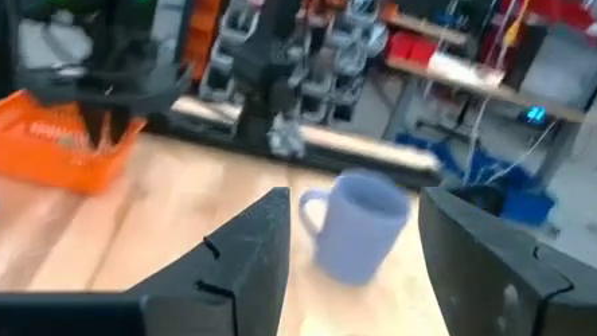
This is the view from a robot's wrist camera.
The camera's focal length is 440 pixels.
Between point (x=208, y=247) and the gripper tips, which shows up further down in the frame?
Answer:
Point (x=208, y=247)
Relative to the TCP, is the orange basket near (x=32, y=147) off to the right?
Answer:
No
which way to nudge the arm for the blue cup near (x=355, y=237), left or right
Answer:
Right
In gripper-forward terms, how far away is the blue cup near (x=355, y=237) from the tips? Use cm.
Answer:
Around 28.4 cm
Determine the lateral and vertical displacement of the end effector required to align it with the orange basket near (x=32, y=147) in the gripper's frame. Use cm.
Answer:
Left by 29.0 cm, down by 11.2 cm
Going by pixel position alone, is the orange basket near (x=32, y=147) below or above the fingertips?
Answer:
Above
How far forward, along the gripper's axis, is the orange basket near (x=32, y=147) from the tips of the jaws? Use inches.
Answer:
Around 11.9 in
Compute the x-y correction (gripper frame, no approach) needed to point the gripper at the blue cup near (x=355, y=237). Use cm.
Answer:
Right by 3.4 cm, down by 20.3 cm
